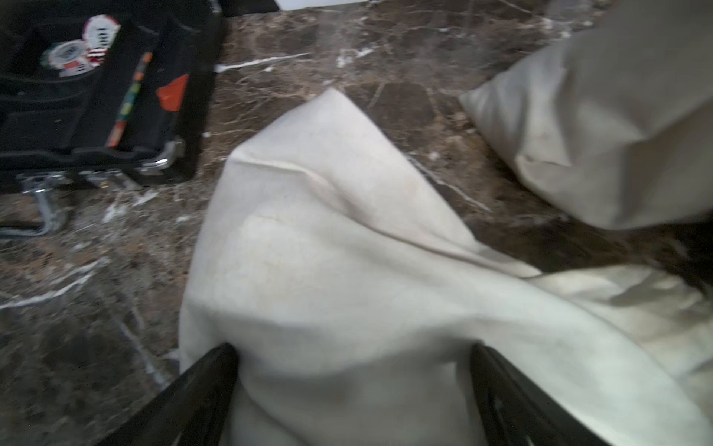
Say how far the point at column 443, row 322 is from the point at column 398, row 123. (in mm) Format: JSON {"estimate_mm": 185}
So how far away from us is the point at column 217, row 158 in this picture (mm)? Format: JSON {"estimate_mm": 225}
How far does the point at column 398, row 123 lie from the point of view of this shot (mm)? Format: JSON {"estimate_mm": 235}
